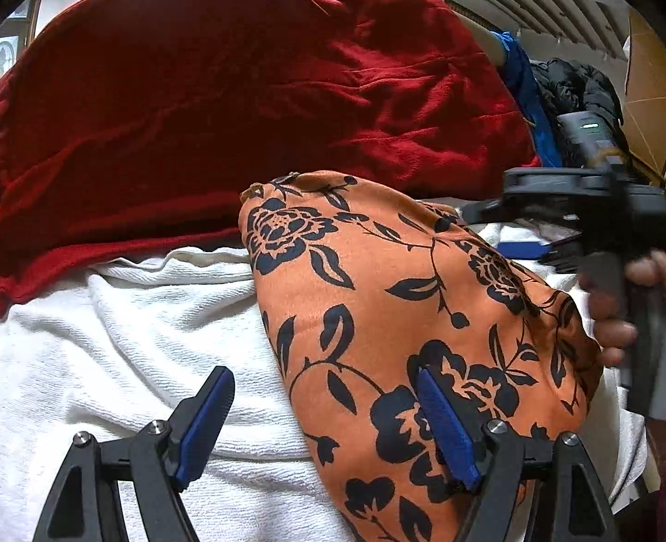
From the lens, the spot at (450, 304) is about 6 inches away.
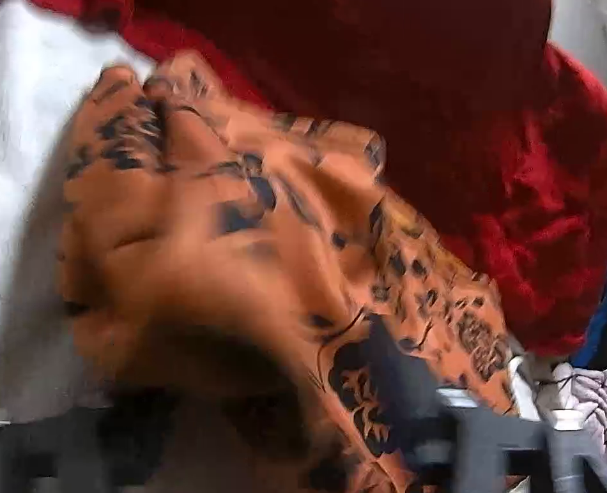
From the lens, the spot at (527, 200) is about 21 inches away.
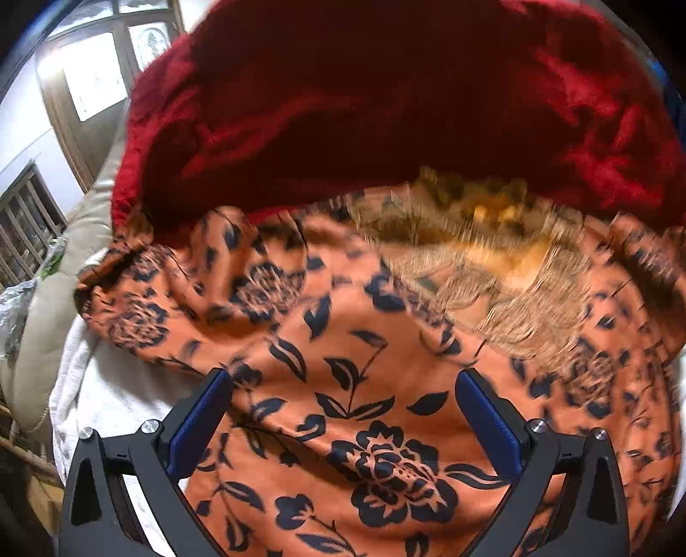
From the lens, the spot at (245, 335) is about 7 inches away.
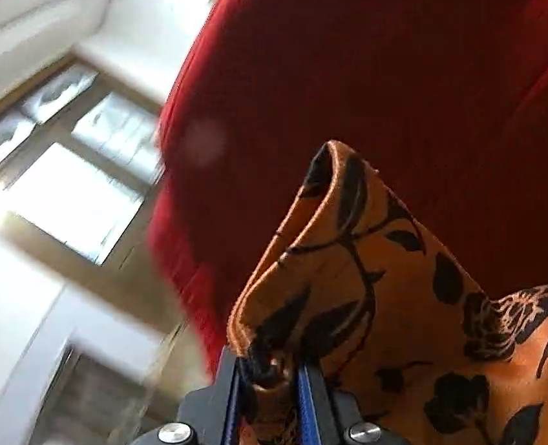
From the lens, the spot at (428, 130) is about 14 inches away.
